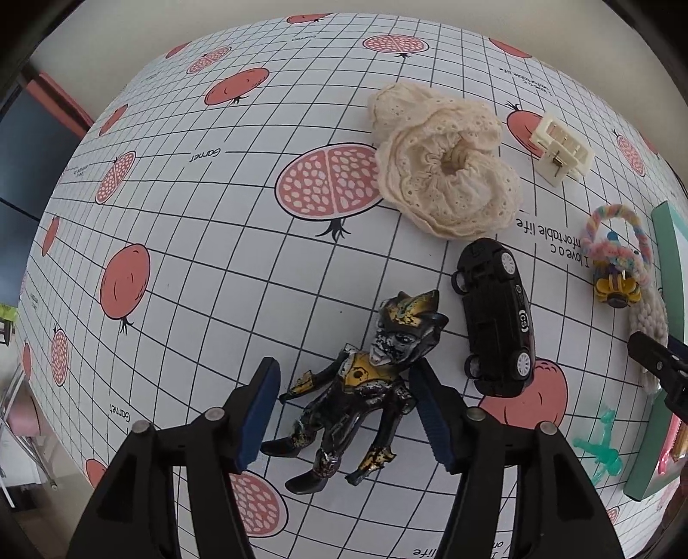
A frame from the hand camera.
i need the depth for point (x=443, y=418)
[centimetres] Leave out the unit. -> 6.8
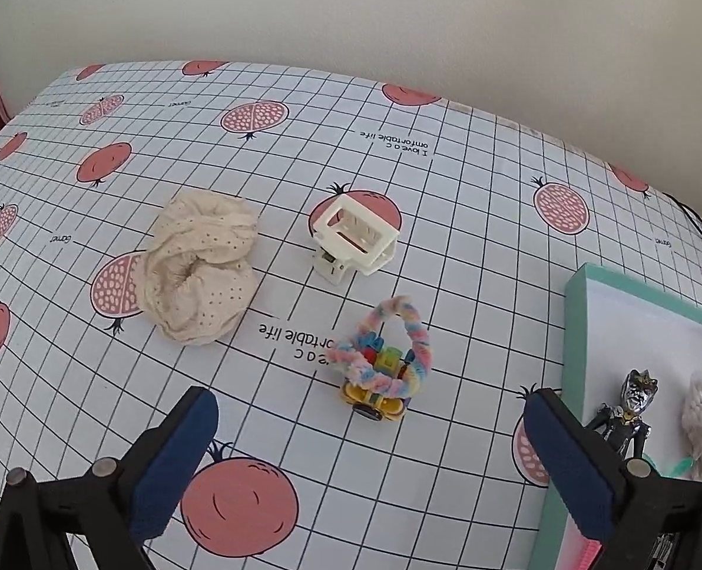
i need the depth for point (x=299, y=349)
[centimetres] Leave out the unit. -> 20.8
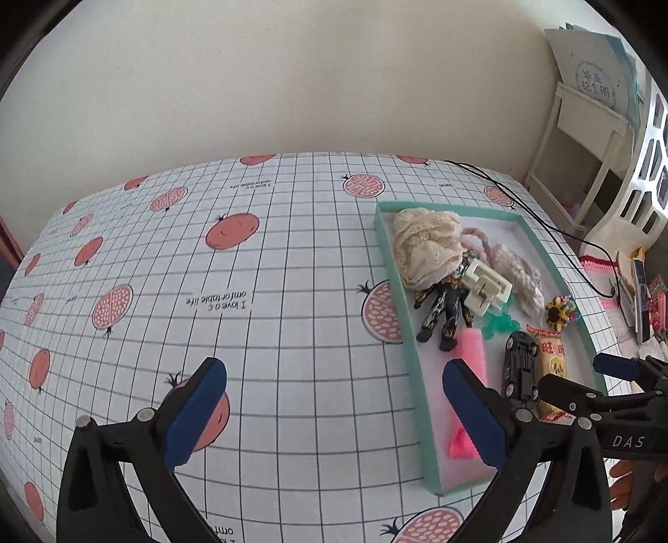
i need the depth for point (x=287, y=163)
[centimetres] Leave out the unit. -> 38.2
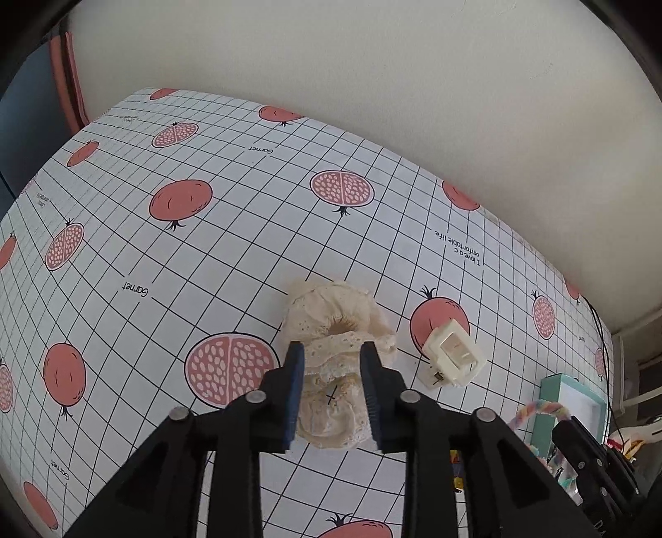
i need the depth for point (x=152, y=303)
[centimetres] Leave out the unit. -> 16.7
